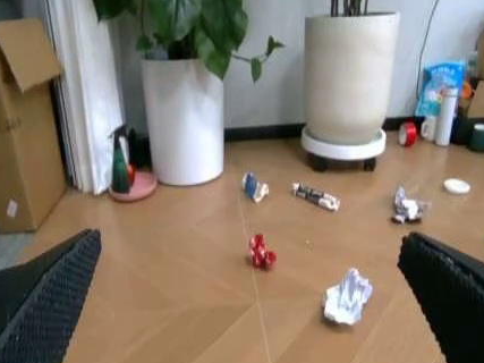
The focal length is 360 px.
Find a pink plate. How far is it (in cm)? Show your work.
Pixel: (146, 183)
Edges: (118, 200), (155, 175)
Span in pixels = sqrt((155 - 118)^2 + (200 - 175)^2) = 45 px
Actual span: about 20.9 cm
Distance = focal length * actual span / span in pixels = 360 * 20.9 / 45 = 167.2 cm
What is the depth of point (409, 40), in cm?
197.9
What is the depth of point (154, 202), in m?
1.542
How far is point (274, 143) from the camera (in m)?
2.053
